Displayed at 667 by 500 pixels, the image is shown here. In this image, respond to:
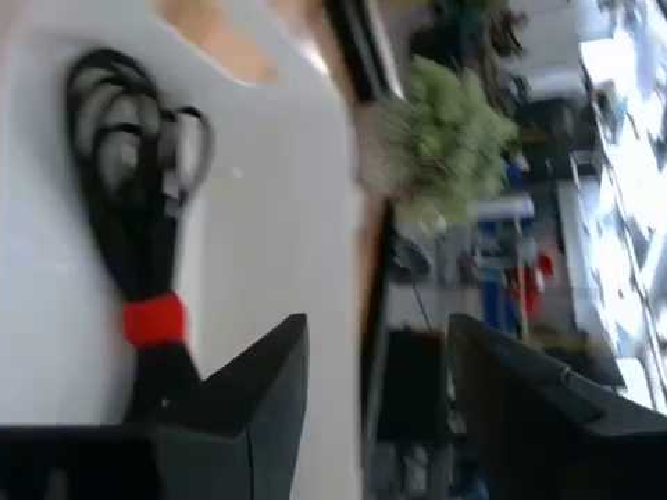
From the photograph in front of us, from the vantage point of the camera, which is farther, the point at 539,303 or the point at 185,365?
the point at 539,303

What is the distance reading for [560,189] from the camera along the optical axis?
4.333 meters

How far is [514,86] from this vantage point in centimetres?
438.8

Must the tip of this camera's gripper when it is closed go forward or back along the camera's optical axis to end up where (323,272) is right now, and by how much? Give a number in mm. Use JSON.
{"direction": "forward", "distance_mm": 95}

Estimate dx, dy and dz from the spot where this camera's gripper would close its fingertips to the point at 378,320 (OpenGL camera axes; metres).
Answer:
(0.033, -0.051, -0.342)

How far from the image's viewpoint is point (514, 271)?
4.462 meters

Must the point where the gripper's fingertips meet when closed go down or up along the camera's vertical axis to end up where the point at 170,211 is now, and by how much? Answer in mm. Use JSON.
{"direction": "up", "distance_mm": 34}

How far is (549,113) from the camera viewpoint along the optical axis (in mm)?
4300

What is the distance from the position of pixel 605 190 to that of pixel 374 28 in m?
4.586

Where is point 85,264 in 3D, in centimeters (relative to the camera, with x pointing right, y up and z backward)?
(-8.7, -0.5, -15.8)

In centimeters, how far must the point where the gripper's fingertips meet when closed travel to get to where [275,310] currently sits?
10.5

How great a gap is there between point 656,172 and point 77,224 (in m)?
5.089

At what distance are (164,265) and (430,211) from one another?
0.281m

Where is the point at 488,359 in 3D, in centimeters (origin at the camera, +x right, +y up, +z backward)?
(2.9, -2.0, -8.3)

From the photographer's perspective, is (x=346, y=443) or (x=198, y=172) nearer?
(x=346, y=443)

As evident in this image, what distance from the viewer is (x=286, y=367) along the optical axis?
0.076 meters

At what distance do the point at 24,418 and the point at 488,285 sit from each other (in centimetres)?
477.0

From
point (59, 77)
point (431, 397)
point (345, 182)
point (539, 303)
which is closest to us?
point (59, 77)

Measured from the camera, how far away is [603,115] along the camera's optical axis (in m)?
4.216

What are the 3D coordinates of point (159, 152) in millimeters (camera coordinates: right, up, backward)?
(-67, 38, -173)

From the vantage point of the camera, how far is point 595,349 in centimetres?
269.3

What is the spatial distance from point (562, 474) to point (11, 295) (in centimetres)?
14.7

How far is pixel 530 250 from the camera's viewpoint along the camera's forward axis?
445.8cm

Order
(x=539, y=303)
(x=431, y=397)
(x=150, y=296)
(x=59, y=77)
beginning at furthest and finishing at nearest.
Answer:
1. (x=539, y=303)
2. (x=431, y=397)
3. (x=150, y=296)
4. (x=59, y=77)

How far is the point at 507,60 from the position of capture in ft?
14.443

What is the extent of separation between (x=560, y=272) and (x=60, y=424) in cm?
480.6
